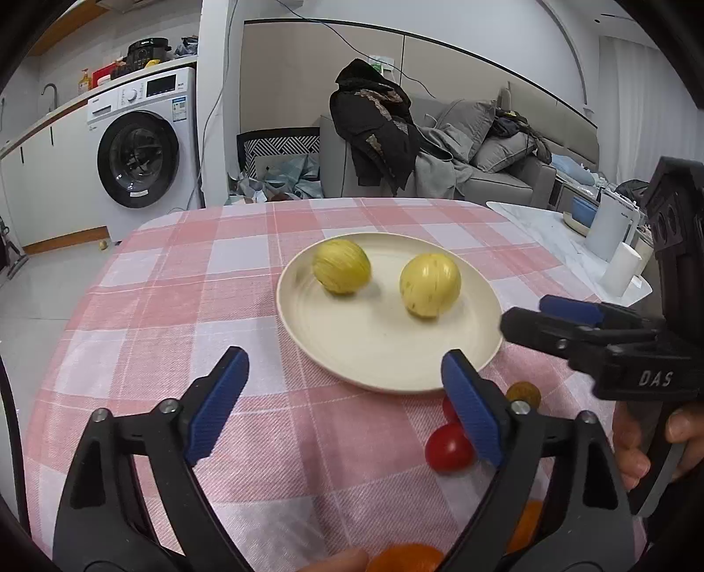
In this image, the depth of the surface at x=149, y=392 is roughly 15.9 centimetres.
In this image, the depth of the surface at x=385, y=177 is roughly 107.9 centimetres.
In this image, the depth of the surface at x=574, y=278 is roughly 34.1 centimetres.
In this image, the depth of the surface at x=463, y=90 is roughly 188.2 centimetres.
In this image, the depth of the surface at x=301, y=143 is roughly 180.9 centimetres.
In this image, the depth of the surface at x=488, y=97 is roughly 194.5 centimetres.
